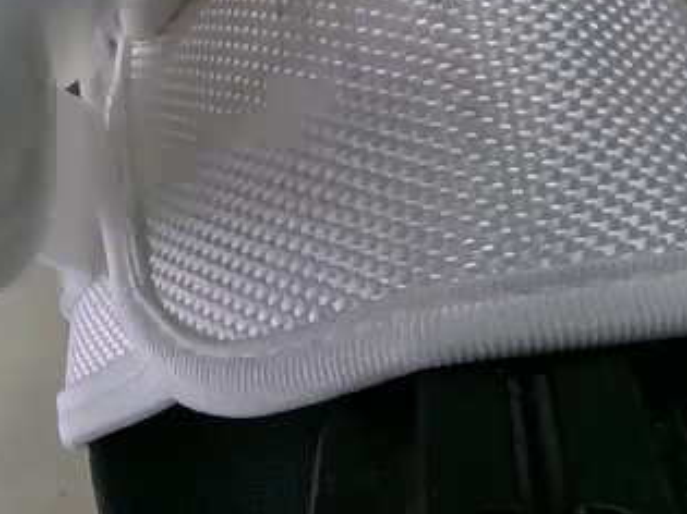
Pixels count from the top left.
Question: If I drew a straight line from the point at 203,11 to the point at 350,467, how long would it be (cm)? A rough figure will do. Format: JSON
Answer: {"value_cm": 6}

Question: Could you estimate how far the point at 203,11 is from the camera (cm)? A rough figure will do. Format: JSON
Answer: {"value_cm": 10}

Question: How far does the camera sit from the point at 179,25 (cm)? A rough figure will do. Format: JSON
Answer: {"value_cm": 10}

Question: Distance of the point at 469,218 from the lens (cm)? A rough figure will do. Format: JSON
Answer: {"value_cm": 7}

